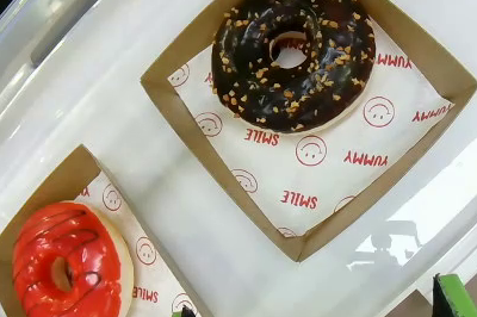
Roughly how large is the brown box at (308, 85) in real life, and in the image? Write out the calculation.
Actual span ≈ 13.8 cm
Edges: (215, 179), (392, 3)
Apparent span = √((392 - 215)² + (179 - 3)²) = 250 px
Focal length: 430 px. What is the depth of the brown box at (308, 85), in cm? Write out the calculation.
Distance = focal length · actual span / apparent span = 430 · 13.8 / 250 = 23.7 cm
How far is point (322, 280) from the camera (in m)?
0.233
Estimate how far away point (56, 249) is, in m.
0.242
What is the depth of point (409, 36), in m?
0.224
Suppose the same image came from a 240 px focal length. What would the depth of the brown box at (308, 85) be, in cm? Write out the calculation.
Distance = focal length · actual span / apparent span = 240 · 13.8 / 250 = 13.2 cm
